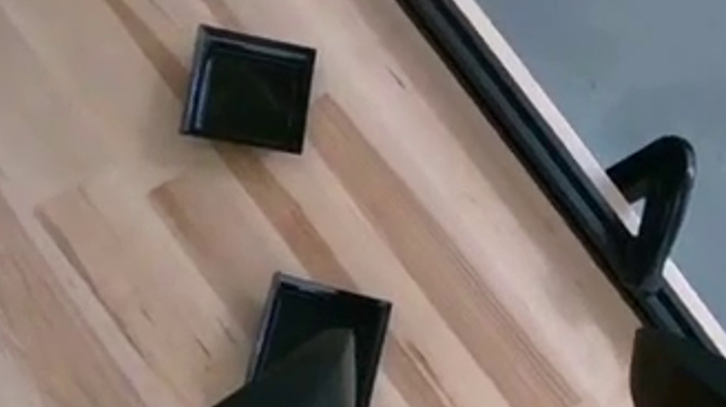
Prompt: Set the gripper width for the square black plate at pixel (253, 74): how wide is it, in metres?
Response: That'd be about 0.061 metres.

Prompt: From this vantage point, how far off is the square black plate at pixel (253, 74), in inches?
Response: Around 15.1 inches.

